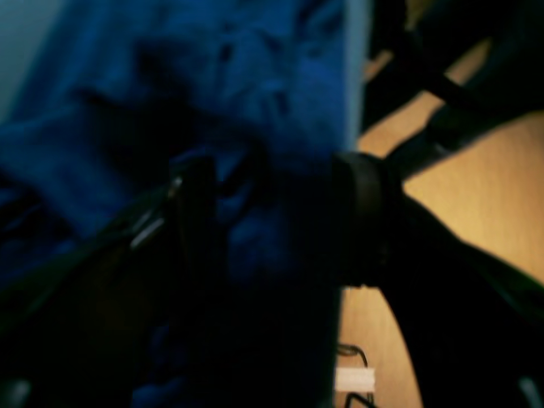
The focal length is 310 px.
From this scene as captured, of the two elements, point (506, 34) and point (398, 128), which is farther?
point (398, 128)

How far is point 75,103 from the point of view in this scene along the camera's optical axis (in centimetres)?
17.3

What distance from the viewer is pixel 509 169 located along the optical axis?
1473 mm

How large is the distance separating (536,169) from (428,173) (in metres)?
0.719

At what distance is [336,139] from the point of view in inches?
8.47

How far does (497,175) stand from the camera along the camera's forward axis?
1.442 m

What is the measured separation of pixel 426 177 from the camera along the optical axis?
1.313 meters

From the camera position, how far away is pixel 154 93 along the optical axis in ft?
0.632

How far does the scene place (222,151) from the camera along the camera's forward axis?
0.634 feet

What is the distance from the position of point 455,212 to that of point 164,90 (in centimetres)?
140.0

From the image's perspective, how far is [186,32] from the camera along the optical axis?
211 millimetres

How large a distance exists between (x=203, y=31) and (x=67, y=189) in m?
0.138

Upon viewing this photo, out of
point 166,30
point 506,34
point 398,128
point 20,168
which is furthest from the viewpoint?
point 398,128

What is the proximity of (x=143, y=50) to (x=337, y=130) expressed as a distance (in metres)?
0.137

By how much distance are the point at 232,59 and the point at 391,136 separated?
1.218 meters

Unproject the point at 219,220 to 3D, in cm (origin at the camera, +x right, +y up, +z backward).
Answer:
(-3.0, -0.9, -18.0)

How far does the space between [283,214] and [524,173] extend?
1831 millimetres

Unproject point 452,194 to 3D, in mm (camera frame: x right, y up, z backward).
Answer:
(795, 44, -1322)

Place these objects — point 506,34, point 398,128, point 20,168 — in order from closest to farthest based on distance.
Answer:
point 20,168
point 506,34
point 398,128

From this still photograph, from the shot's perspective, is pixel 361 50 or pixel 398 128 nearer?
pixel 361 50

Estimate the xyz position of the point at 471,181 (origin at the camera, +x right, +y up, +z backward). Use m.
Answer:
(0.917, 0.103, -1.378)

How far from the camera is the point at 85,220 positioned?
0.156 meters

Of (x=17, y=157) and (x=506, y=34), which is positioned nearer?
(x=17, y=157)
